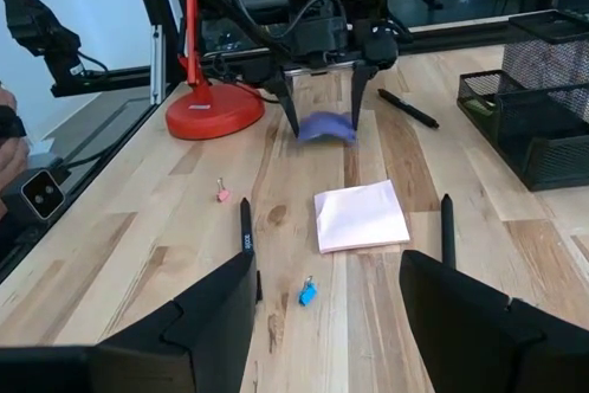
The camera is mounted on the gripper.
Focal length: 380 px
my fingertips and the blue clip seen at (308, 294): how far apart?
The gap is 18.7 centimetres.
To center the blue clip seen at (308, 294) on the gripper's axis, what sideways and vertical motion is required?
Go 0.6 centimetres to the left and 11.2 centimetres down.
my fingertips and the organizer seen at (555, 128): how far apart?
The gap is 43.3 centimetres.
